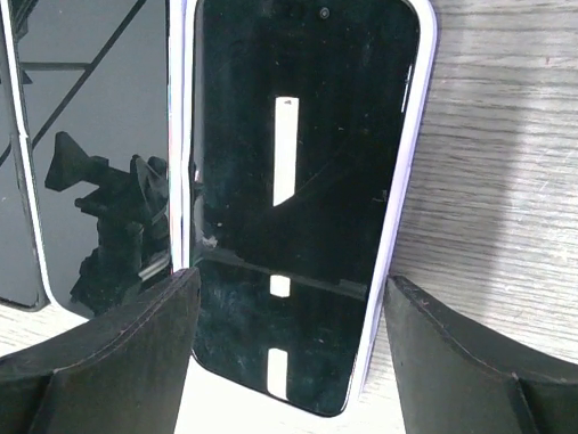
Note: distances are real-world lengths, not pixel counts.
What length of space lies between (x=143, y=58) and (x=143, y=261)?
7.7 cm

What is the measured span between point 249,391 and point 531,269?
0.374 ft

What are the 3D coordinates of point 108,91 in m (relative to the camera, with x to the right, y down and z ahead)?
(-0.063, -0.044, 0.159)

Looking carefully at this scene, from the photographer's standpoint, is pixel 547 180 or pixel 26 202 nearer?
pixel 547 180

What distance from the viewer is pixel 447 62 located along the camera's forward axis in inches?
4.92

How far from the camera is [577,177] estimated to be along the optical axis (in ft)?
0.399

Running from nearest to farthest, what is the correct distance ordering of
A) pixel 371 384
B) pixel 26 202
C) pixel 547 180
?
pixel 547 180 → pixel 371 384 → pixel 26 202

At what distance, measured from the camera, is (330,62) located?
125 mm

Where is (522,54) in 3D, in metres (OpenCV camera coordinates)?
(0.062, -0.043, 0.118)

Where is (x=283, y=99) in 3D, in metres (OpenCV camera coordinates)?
(-0.002, -0.035, 0.134)

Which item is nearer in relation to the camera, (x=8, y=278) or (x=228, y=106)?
(x=228, y=106)

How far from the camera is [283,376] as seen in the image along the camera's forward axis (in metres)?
0.168

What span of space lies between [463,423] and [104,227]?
0.152m

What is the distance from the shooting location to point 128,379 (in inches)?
3.51

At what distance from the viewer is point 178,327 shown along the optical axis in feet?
0.411

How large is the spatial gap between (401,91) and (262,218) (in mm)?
59

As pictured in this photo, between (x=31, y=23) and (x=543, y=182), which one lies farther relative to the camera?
(x=31, y=23)

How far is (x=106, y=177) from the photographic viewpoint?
17.2cm

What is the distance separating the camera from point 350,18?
12.0cm

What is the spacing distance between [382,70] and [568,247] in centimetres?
7.5

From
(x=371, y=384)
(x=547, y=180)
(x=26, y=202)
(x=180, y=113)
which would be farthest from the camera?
(x=26, y=202)

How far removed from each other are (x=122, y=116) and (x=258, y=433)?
14.8 centimetres

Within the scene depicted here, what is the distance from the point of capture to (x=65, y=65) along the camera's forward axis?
0.532ft
